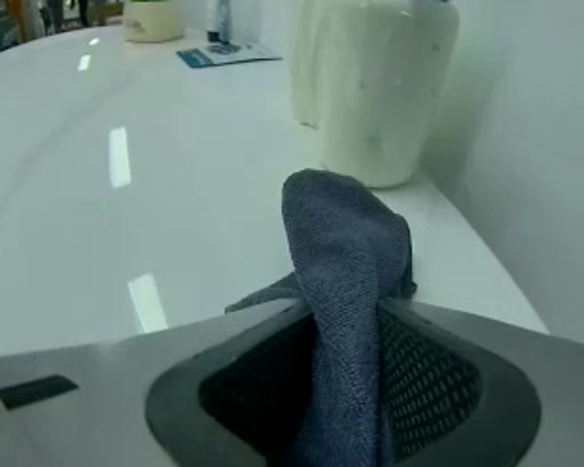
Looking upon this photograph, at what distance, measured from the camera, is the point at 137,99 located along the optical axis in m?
0.293

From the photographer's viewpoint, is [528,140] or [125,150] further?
[125,150]

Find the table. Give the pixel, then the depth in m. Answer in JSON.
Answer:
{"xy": [123, 157], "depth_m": 0.219}

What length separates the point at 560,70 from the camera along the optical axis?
0.373ft

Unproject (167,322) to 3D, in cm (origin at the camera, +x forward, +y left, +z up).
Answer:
(13.7, 5.9, -4.3)

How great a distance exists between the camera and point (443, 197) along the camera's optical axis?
0.200 meters

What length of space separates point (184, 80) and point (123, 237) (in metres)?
0.262

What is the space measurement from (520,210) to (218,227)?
0.226 meters

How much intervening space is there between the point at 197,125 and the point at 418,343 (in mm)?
256

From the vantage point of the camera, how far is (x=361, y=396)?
0.101m

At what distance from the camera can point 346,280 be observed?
11.0 cm

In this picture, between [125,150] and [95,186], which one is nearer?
[95,186]

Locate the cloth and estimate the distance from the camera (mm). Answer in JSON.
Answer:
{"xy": [346, 252], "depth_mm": 115}

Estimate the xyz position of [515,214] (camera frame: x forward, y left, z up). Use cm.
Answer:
(19.0, -17.9, 0.7)

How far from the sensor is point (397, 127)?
165mm

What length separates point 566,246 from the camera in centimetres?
16.0

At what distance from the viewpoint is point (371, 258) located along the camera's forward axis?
0.115 metres

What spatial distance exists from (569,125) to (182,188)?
27.2 centimetres

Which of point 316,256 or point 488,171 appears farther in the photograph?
point 488,171
